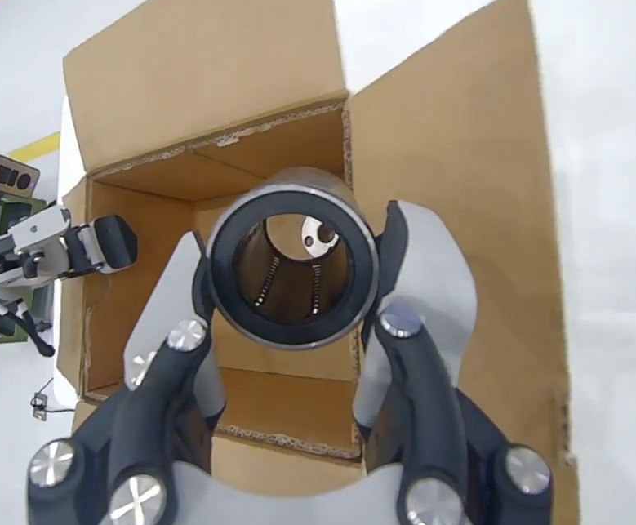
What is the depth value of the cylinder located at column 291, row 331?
11 cm

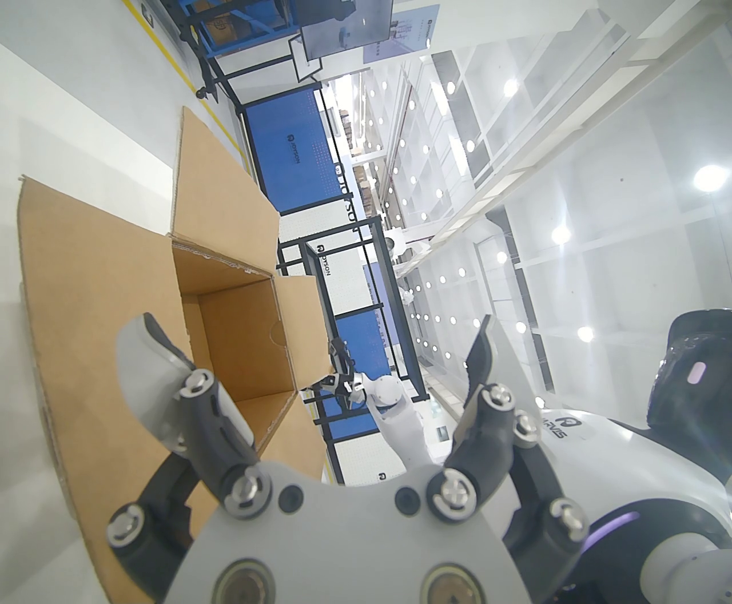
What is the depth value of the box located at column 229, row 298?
53 cm

